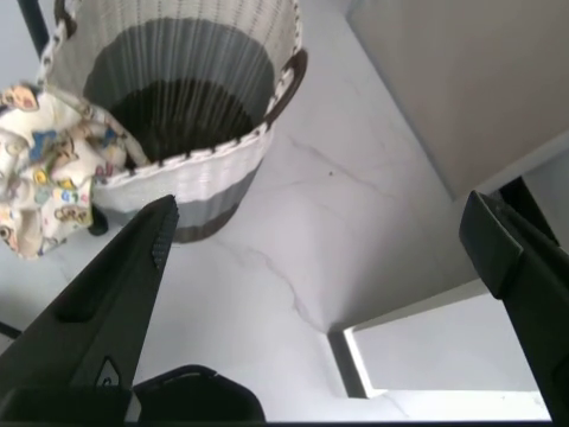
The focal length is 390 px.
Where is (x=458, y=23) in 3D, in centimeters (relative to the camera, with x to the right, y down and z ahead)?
(49.5, -54.3, 107.1)

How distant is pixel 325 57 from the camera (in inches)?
50.07

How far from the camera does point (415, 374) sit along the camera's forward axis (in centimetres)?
66.8

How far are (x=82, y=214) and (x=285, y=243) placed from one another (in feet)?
1.887

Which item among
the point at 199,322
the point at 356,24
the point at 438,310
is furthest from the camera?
the point at 356,24

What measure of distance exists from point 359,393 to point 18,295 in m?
0.744

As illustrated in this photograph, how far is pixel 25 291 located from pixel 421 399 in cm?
93.8

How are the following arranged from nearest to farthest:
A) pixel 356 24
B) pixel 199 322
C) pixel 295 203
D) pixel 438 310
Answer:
1. pixel 438 310
2. pixel 199 322
3. pixel 295 203
4. pixel 356 24

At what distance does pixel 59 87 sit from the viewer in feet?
1.694

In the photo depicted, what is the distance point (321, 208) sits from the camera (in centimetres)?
105.2

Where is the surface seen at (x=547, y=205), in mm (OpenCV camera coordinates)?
(744, -22, 1061)

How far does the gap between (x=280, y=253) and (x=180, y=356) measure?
13.03 inches

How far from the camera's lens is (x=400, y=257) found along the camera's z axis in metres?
1.077

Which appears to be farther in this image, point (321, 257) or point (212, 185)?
point (321, 257)

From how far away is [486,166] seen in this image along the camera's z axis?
1103mm

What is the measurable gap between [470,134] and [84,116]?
1.043 metres

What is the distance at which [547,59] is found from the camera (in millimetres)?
907

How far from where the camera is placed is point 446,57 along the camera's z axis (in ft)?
3.691

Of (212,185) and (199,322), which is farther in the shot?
(199,322)

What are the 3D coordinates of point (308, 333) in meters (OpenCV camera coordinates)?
(0.058, 0.289, 0.919)

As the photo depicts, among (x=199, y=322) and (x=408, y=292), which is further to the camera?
(x=408, y=292)

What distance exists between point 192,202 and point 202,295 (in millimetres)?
333

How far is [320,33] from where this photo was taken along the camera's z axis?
130.7 centimetres
